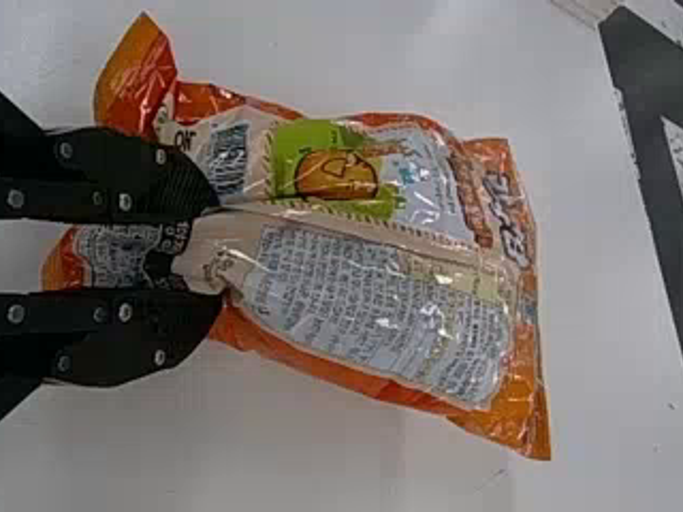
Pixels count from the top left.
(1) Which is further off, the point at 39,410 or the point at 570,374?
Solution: point at 570,374
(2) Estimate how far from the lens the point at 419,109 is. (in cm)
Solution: 34.4
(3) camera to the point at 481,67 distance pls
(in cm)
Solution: 40.1
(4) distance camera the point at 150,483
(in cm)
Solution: 18.6
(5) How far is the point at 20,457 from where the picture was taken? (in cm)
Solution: 17.2
